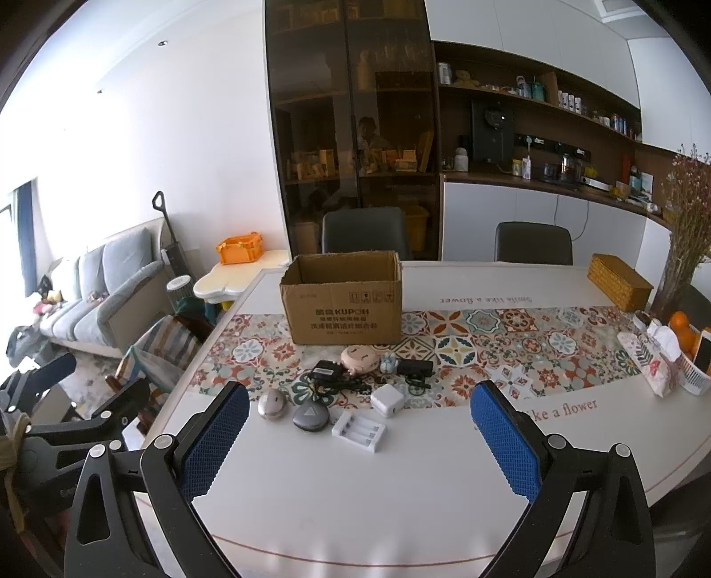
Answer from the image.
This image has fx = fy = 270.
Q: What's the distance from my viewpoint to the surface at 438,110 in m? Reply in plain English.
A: Around 1.038 metres.
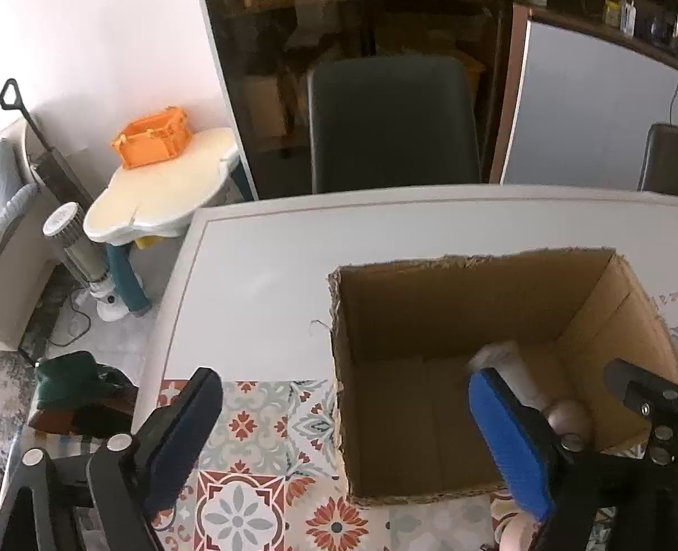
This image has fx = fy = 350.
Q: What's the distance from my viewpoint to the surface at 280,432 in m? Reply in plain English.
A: Around 0.307 metres.
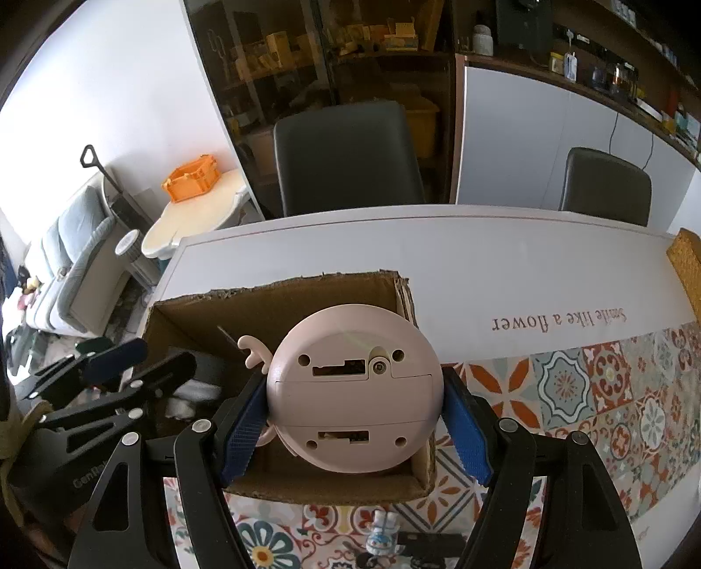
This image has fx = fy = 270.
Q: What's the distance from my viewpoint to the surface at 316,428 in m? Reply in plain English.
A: Around 0.094 metres.
